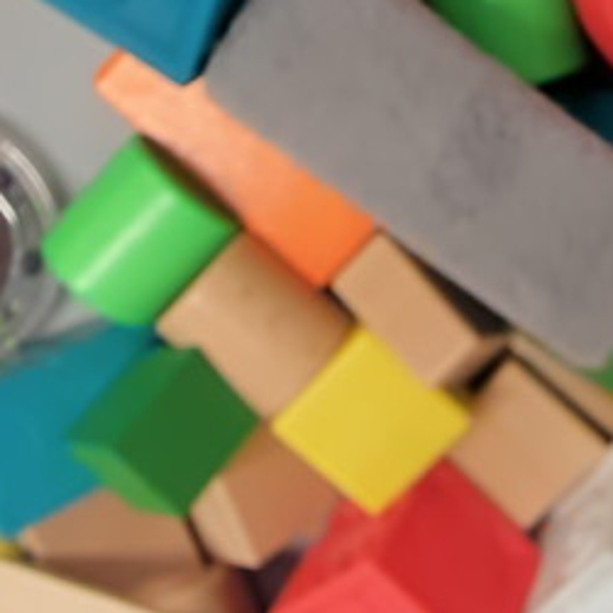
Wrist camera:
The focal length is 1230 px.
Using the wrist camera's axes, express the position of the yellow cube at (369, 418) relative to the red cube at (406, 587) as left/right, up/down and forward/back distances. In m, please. left 0.01 / up 0.05 / forward 0.01
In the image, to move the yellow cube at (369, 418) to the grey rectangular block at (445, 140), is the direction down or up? up
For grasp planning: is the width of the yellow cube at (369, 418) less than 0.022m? No
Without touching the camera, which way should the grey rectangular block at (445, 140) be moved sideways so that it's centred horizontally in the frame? left
